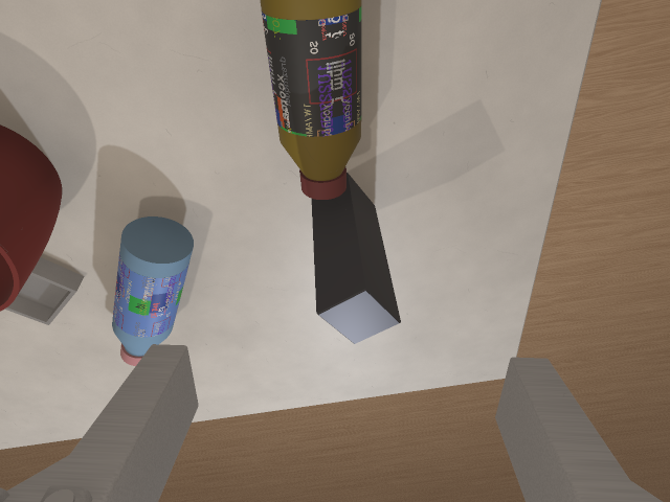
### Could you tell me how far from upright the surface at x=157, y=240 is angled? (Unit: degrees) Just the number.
0

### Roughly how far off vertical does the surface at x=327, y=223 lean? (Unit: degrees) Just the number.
0

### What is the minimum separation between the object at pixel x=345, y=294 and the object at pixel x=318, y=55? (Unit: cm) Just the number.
0.6

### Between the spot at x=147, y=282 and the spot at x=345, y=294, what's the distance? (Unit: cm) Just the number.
15.5

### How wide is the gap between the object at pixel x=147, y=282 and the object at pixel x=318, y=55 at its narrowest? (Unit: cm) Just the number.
9.5

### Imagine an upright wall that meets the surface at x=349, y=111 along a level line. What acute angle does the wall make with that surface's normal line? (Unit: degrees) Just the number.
41

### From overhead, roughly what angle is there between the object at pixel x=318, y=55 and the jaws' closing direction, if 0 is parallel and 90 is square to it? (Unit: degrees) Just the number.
88

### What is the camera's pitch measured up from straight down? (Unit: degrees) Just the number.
43

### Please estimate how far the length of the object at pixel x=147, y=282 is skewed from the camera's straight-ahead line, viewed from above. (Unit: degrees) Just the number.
27

